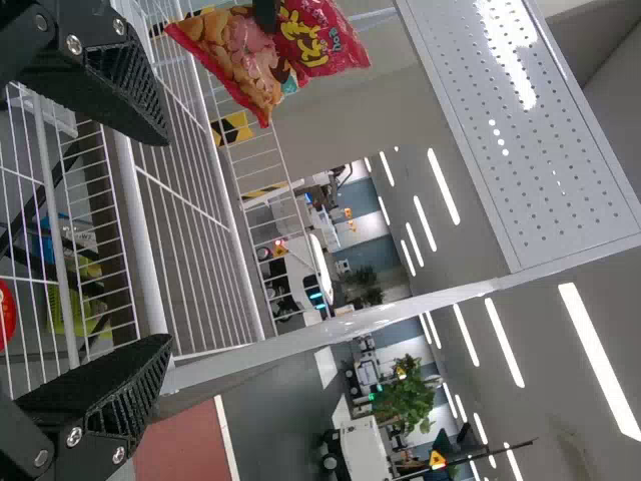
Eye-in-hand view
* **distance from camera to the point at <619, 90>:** 213.4 cm.
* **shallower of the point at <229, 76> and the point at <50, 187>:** The point at <229, 76>.
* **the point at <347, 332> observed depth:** 27.1 cm.
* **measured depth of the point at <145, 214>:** 33.3 cm.
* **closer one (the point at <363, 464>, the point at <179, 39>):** The point at <179, 39>.
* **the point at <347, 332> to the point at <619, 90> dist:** 260.0 cm.
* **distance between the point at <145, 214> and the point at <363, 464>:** 464.3 cm.
